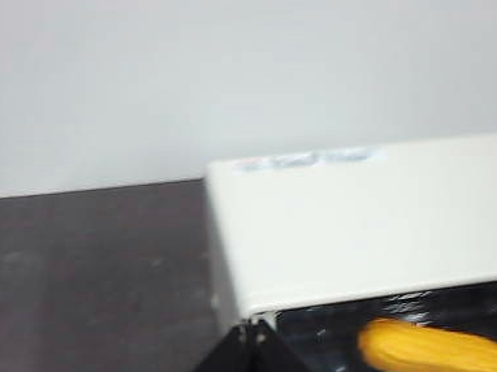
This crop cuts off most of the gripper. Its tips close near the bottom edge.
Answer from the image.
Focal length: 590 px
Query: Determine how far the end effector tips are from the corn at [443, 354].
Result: roughly 39.3 cm
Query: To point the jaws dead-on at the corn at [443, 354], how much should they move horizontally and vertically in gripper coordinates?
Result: right by 15.3 cm / down by 19.8 cm
